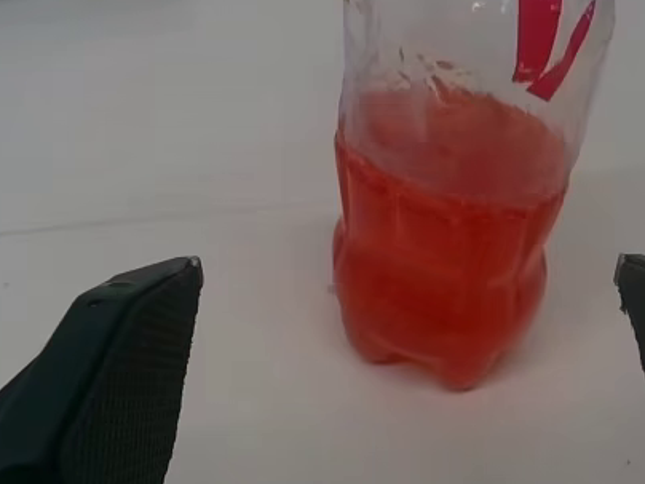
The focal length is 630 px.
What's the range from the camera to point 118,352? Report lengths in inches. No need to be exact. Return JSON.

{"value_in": 3}

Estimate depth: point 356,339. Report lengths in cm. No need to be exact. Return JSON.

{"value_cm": 19}

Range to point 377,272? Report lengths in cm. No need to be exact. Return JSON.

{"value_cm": 17}

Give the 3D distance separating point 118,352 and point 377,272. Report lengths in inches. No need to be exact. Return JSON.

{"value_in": 4}

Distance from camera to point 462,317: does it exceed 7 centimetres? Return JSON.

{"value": true}

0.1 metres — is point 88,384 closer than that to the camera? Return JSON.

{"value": true}

